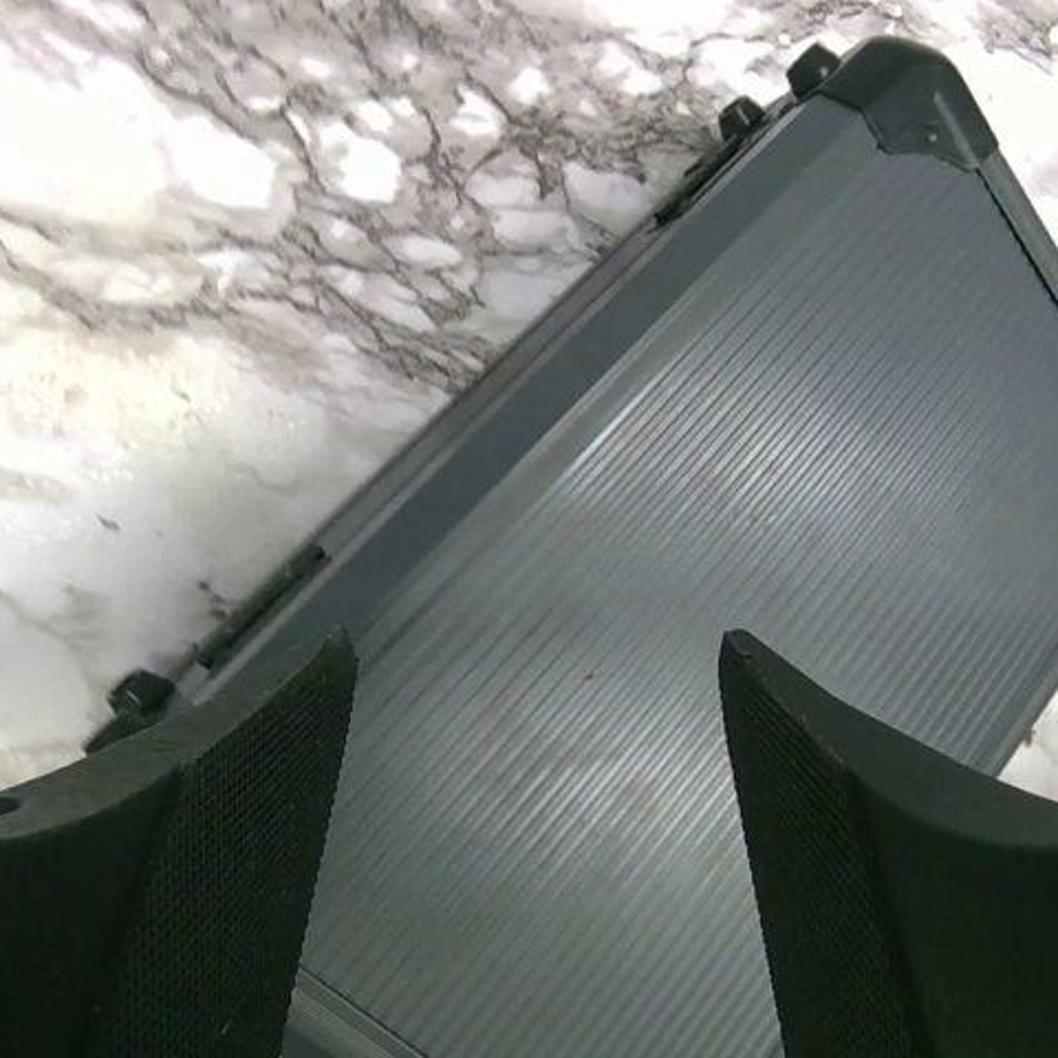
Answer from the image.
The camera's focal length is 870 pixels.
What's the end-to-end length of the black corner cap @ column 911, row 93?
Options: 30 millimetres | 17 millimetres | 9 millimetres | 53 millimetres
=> 53 millimetres
